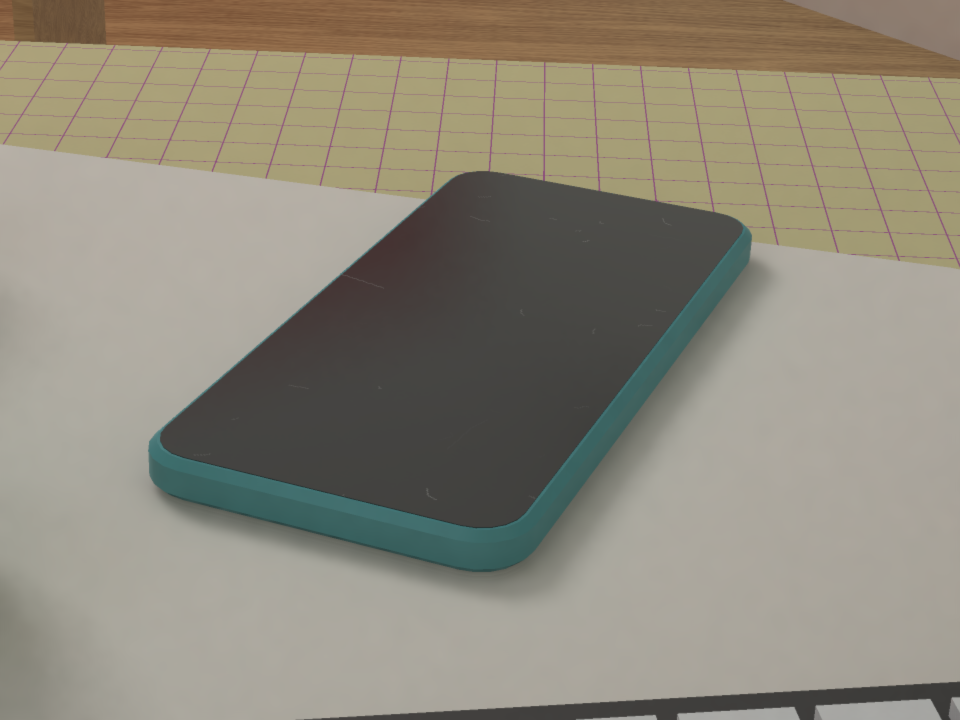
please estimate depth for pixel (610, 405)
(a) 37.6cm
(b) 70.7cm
(a)
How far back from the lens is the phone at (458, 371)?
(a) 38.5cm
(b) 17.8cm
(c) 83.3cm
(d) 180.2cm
(a)
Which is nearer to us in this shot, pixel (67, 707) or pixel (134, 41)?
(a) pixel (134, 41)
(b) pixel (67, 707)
(b)
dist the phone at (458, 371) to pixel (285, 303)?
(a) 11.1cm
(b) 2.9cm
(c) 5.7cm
(c)
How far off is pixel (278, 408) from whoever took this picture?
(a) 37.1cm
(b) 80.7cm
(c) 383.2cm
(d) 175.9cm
(a)
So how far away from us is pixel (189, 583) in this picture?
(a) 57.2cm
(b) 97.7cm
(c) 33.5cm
(c)
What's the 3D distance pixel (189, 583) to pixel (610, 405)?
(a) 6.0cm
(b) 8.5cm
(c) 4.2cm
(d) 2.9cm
(b)
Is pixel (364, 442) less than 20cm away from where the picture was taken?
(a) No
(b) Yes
(a)
